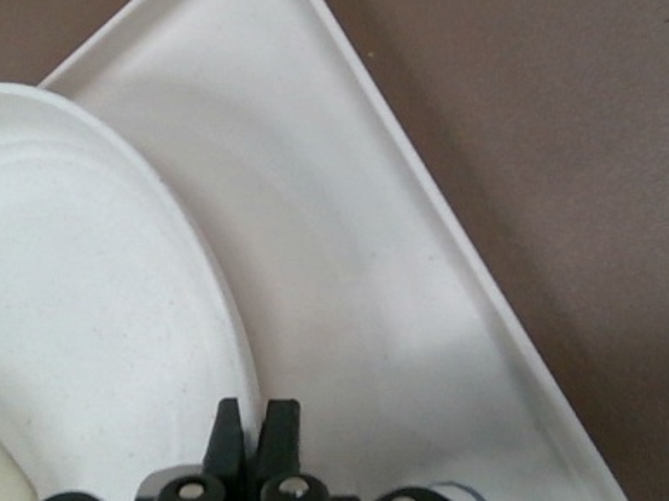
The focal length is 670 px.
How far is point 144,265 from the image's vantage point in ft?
0.565

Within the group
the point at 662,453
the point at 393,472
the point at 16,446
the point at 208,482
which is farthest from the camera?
the point at 16,446

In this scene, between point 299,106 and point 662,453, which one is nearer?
point 662,453

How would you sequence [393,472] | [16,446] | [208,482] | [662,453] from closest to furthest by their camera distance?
[208,482] < [662,453] < [393,472] < [16,446]

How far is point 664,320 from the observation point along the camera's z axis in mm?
146

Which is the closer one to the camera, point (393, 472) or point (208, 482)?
point (208, 482)

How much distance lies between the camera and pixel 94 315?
0.587 ft

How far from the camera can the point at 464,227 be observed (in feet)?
0.537

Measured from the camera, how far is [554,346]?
15.5 centimetres

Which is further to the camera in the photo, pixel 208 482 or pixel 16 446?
pixel 16 446

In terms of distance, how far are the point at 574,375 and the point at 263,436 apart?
70 mm

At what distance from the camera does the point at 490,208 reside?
161mm

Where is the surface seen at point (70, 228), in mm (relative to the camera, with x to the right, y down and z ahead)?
(-73, -6, 181)

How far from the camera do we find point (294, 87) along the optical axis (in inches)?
7.09

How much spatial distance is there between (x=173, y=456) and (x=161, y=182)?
0.229 ft

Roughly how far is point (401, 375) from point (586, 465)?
0.044 m

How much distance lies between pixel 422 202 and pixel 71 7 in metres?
0.143

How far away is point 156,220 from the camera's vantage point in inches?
6.63

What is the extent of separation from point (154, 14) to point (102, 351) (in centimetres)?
10.0

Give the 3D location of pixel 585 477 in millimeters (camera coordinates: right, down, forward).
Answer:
(53, 48, 149)

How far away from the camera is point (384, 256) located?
168mm

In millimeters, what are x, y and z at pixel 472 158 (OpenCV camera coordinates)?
(34, -23, 163)

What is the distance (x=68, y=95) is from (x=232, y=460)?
136 mm
